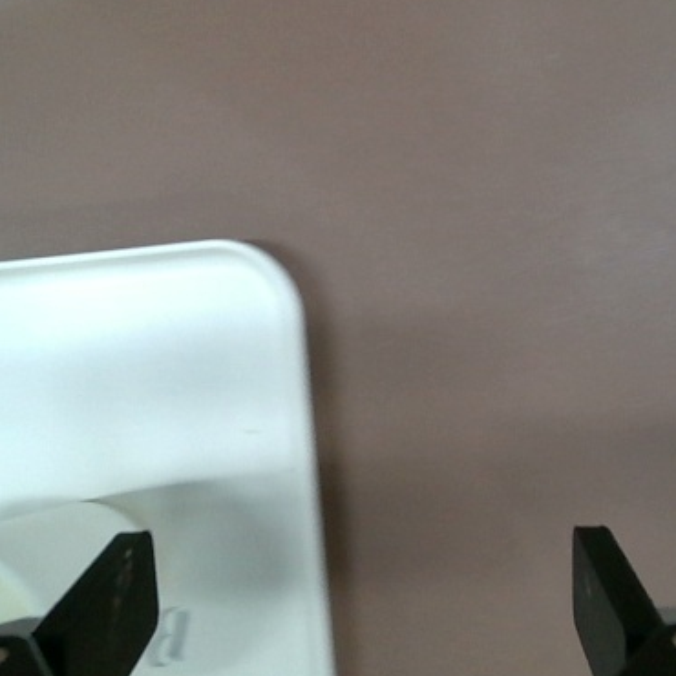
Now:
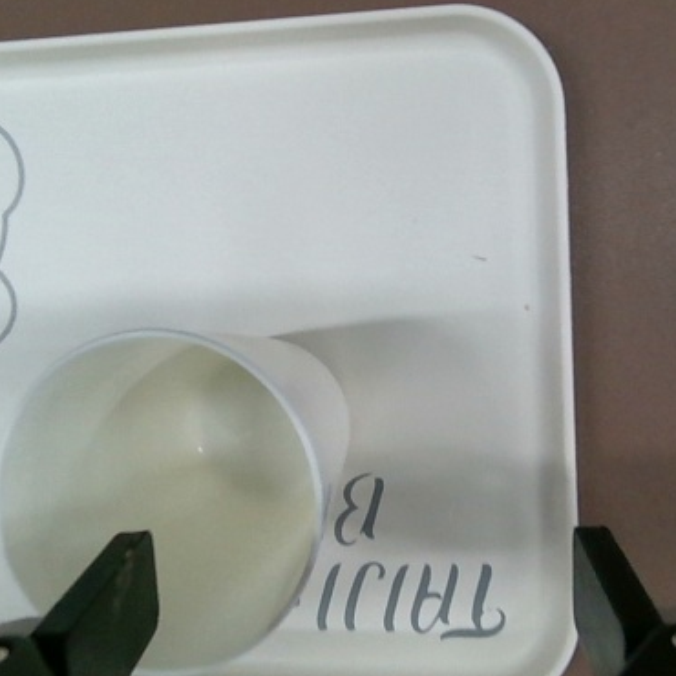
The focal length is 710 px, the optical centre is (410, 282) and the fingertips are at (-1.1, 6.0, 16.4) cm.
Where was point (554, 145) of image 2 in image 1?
[295, 344]
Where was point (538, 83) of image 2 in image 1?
[282, 295]
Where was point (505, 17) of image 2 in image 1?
[248, 249]
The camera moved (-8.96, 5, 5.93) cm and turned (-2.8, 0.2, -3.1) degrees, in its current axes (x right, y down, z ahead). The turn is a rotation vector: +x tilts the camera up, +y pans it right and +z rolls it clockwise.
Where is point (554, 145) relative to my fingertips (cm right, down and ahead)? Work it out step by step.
Same point in image 1: (295, 344)
Lens distortion: small
With the camera's turn undone = (295, 344) rotated by (2.8, -0.2, 3.1) degrees = (291, 303)
Shift in x = 291 - 554 = -263 px
Pixels from centre = 291 - 410 = -119 px
Depth = (focal length · move right - pixels from centre · move ahead) / shift = (710 · (-8.96) - (-119) · 5.93) / (-263) = (-6361.6 - (-705.67)) / (-263) = -5655.93 / (-263) = 21.5 cm
Right of the camera = (x - centre x) · depth / focal length = (554 - 410) · 21.5 / 710 = 4.4 cm
Down from the camera = (y - centre y) · depth / focal length = (145 - 282) · 21.5 / 710 = -4.1 cm
From the fingertips = (right, down, depth) - fingertips = (4.4, -4.1, 21.5) - (-1.1, 6.0, 16.4) = (5.5, -10.1, 5.1) cm
Between the fingers? no
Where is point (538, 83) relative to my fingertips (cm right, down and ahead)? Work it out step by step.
Same point in image 1: (282, 295)
Lens distortion: small
With the camera's turn undone = (282, 295) rotated by (2.8, -0.2, 3.1) degrees = (280, 253)
Shift in x = 280 - 538 = -258 px
Pixels from centre = 280 - 410 = -130 px
Depth = (focal length · move right - pixels from centre · move ahead) / shift = (710 · (-8.96) - (-130) · 5.93) / (-258) = (-6361.6 - (-770.9)) / (-258) = -5590.7 / (-258) = 21.7 cm
Right of the camera = (x - centre x) · depth / focal length = (538 - 410) · 21.7 / 710 = 3.9 cm
Down from the camera = (y - centre y) · depth / focal length = (83 - 282) · 21.7 / 710 = -6.1 cm
From the fingertips = (right, down, depth) - fingertips = (3.9, -6.1, 21.7) - (-1.1, 6.0, 16.4) = (5.0, -12.1, 5.3) cm
Between the fingers? no
